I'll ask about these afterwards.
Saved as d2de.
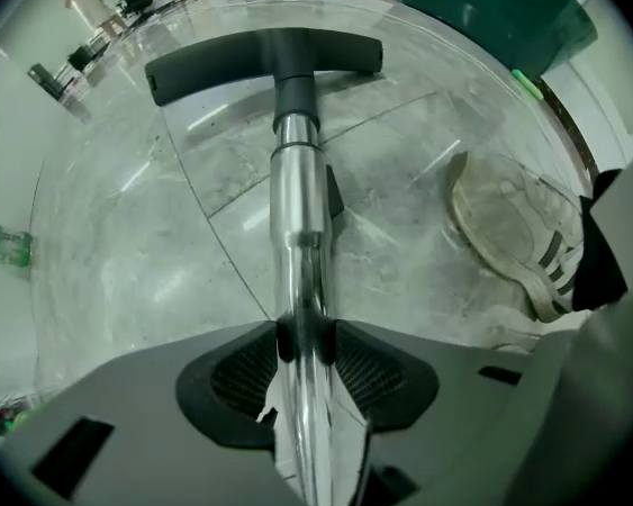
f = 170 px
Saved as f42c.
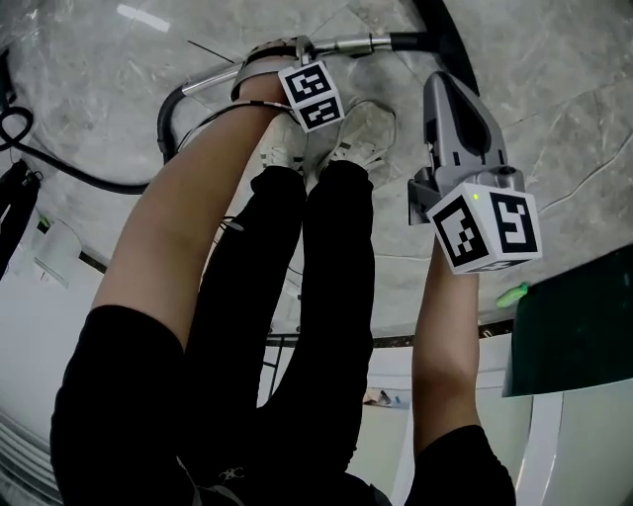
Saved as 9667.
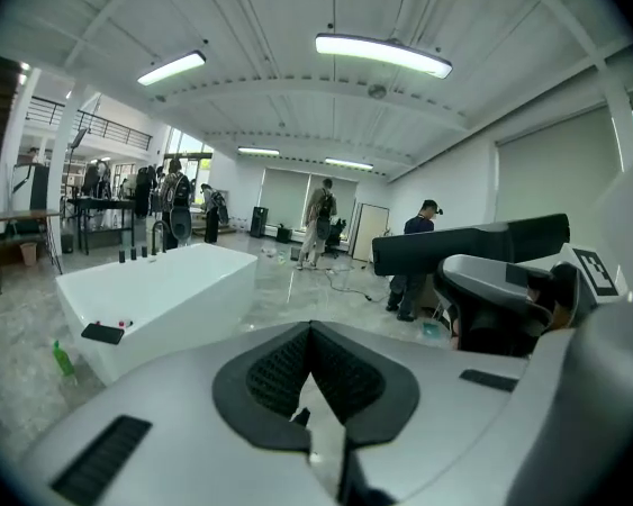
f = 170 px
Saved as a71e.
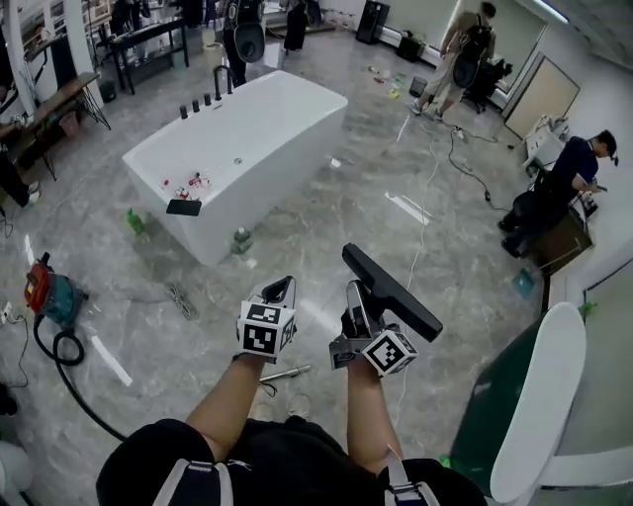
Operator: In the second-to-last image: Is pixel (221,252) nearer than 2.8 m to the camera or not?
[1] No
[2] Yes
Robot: [2] Yes
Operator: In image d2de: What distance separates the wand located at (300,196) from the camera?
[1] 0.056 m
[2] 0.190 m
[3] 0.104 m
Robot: [3] 0.104 m
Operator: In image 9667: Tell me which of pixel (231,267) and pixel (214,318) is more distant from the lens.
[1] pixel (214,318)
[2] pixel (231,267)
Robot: [2] pixel (231,267)
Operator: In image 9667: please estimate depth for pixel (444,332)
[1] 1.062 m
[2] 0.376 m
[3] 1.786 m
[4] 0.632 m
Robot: [3] 1.786 m
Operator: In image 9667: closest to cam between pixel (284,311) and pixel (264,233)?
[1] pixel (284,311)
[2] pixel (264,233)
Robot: [1] pixel (284,311)
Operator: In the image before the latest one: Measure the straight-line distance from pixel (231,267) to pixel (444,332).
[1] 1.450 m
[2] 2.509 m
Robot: [2] 2.509 m
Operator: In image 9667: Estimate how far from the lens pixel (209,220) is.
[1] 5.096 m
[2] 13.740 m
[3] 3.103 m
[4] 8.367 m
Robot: [3] 3.103 m
